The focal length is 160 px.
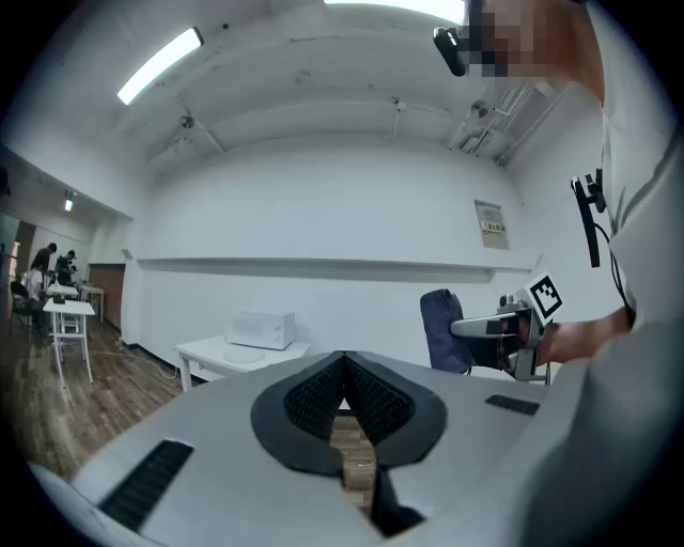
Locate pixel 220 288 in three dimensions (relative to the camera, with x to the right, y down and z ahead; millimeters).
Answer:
(-1359, 188, 1538)

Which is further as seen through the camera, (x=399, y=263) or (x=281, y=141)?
(x=281, y=141)

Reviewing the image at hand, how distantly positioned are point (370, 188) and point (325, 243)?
713 millimetres

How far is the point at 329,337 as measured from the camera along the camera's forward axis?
141.1 centimetres

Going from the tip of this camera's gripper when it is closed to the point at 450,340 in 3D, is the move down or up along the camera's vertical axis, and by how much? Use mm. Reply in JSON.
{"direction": "down", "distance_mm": 55}

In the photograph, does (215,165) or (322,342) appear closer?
(322,342)

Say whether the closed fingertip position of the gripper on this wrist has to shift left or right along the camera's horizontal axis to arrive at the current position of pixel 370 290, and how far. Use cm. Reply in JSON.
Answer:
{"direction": "right", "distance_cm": 24.3}

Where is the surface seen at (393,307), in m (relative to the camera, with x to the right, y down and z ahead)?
(0.467, 0.323, 1.427)

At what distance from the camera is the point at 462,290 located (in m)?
1.415

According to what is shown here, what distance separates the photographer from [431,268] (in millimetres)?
1465

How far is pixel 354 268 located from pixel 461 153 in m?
2.105

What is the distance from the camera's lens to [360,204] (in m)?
1.445

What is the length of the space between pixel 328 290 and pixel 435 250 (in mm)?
1051

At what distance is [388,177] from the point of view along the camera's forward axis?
1488 millimetres

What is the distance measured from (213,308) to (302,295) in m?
1.099

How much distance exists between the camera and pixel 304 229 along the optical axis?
142.5 centimetres

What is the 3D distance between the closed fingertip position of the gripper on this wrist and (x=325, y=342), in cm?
143.4

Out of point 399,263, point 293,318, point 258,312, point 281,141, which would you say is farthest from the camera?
point 281,141

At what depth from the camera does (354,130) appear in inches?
63.05

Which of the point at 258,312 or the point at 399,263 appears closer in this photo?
the point at 258,312

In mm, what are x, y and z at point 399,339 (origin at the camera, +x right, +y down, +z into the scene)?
(516, 618, 1376)

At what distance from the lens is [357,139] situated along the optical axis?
1600 mm

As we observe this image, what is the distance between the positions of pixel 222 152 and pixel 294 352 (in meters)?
2.761

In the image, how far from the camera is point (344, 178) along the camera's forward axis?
1501mm

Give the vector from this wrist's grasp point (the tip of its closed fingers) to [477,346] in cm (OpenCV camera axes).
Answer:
(20.4, 6.5, 8.8)

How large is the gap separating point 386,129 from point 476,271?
1.949m

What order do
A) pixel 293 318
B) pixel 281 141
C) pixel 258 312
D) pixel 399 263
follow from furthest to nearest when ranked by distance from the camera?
pixel 281 141 > pixel 399 263 > pixel 293 318 > pixel 258 312
